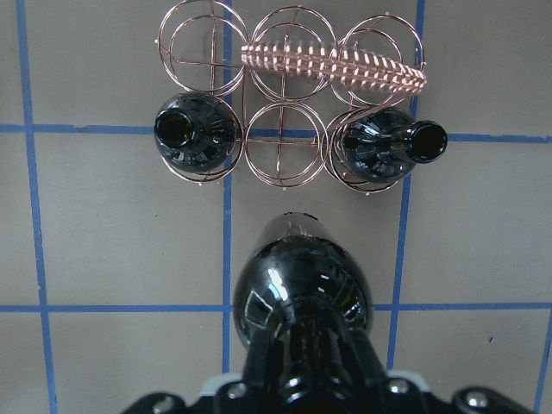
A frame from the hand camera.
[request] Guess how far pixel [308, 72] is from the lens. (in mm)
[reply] 190 millimeters
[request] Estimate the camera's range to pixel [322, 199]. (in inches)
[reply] 21.0 inches
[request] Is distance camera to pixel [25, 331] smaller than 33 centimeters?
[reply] nope
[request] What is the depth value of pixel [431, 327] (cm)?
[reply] 57.9 centimeters
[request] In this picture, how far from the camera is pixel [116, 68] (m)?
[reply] 0.486 meters
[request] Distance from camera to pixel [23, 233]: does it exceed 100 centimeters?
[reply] nope
